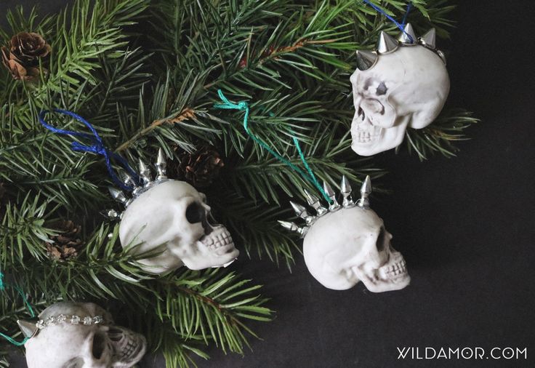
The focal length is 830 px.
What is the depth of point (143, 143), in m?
0.362
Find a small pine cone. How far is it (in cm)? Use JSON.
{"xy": [199, 166], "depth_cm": 37.8}
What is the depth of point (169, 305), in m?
0.394
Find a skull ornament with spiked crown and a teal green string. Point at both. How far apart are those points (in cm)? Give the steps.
Skull ornament with spiked crown: at (397, 89), depth ≈ 35.6 cm
Teal green string: at (267, 148), depth ≈ 36.9 cm
Gap across the image ≈ 6.1 cm
Depth gap = 36.9 − 35.6 = 1.3 cm
Distance = √(gap across the image² + depth gap²) = √(6.1² + 1.3²) = 6.2 cm
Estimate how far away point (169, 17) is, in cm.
37.2
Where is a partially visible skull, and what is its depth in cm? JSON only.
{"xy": [174, 230], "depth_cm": 35.0}
